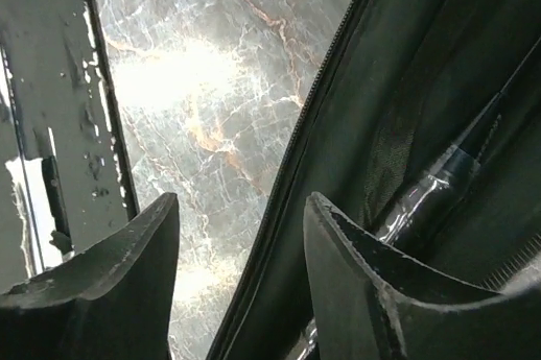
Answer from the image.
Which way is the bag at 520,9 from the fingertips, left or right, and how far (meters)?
0.144 m right, approximately.
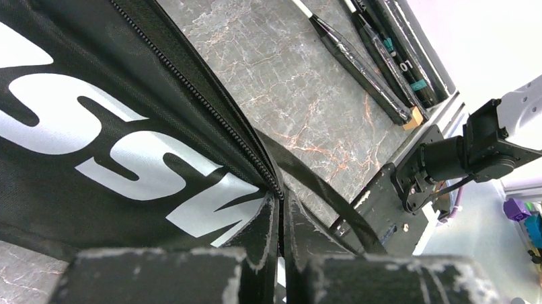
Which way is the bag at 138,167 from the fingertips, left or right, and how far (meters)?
0.078 m left, approximately.
